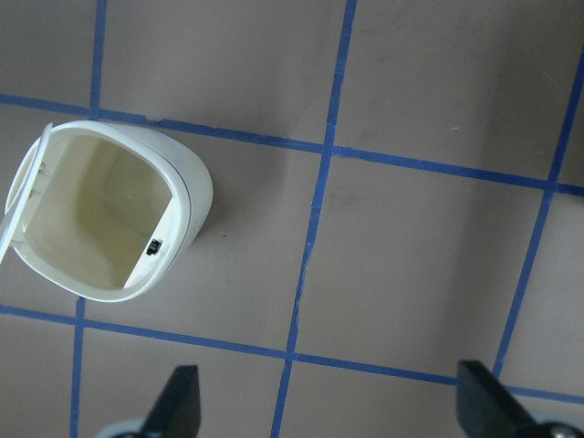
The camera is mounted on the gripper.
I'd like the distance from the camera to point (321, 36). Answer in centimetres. 41.4 centimetres
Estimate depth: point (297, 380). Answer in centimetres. 49.3 centimetres
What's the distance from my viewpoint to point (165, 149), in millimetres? 343 millimetres
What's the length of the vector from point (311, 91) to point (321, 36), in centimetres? 5.3 centimetres
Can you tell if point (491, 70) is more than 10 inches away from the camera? yes
